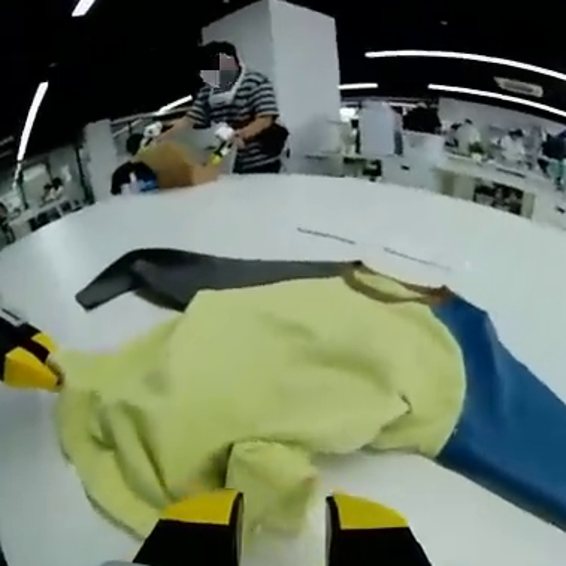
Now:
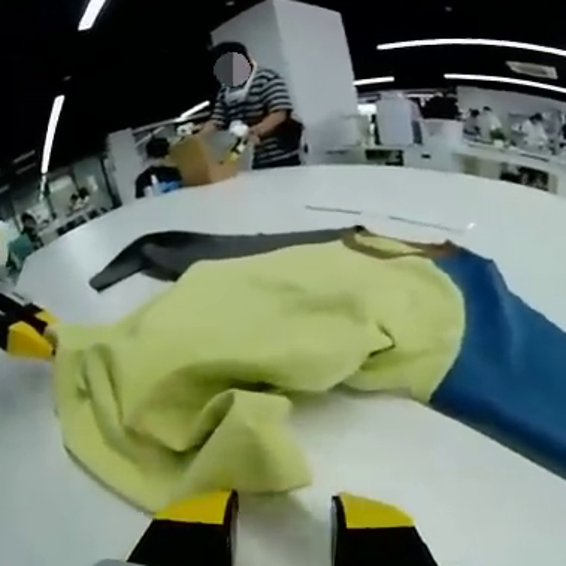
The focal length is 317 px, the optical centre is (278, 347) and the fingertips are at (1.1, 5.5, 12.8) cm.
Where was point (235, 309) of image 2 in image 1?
[249, 356]
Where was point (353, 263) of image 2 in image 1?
[356, 306]
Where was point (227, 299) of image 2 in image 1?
[239, 342]
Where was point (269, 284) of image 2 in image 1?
[278, 326]
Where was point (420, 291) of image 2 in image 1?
[423, 344]
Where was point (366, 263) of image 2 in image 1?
[369, 307]
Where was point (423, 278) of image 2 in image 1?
[424, 328]
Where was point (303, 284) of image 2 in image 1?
[311, 328]
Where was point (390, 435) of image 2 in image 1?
[406, 488]
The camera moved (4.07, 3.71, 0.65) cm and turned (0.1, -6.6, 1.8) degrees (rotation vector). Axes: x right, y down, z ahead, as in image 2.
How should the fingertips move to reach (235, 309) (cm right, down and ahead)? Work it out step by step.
Match in image 1: (249, 356)
Lens distortion: small
Corrected for the turn = (249, 356) rotated by (-0.1, 6.6, -1.8) degrees = (286, 357)
Disparity in x = 286 − 235 = 51 px
Pixels from centre = 286 − 278 = 8 px
Depth = (focal length × move right − pixels from centre × move ahead) ÷ disparity = (317 × 4.07 − 8 × 0.65) ÷ 51 = (1290.19 − 5.2) ÷ 51 = 1284.99 ÷ 51 = 25.2 cm
Right of the camera = (x − centre x) × depth ÷ focal length = (235 − 278) × 25.2 ÷ 317 = -3.4 cm
Down from the camera = (y − centre y) × depth ÷ focal length = (309 − 347) × 25.2 ÷ 317 = -3.0 cm
Offset = (right, down, depth) − fingertips = (-3.4, -3.0, 25.2) − (1.1, 5.5, 12.8) = (-4.5, -8.5, 12.4) cm
Between the fingers? no
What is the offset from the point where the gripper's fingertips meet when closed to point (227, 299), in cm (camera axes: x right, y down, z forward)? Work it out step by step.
Match in image 1: (239, 342)
Lens distortion: small
Corrected for the turn = (239, 342) rotated by (-0.1, 6.6, -1.8) degrees = (276, 343)
Disparity in x = 276 − 227 = 49 px
Pixels from centre = 276 − 278 = -2 px
Depth = (focal length × move right − pixels from centre × move ahead) ÷ disparity = (317 × 4.07 − (-2) × 0.65) ÷ 49 = (1290.19 − (-1.3)) ÷ 49 = 1291.49 ÷ 49 = 26.4 cm
Right of the camera = (x − centre x) × depth ÷ focal length = (227 − 278) × 26.4 ÷ 317 = -4.2 cm
Down from the camera = (y − centre y) × depth ÷ focal length = (299 − 347) × 26.4 ÷ 317 = -4.0 cm
Offset = (right, down, depth) − fingertips = (-4.2, -4.0, 26.4) − (1.1, 5.5, 12.8) = (-5.3, -9.5, 13.6) cm
Between the fingers? no
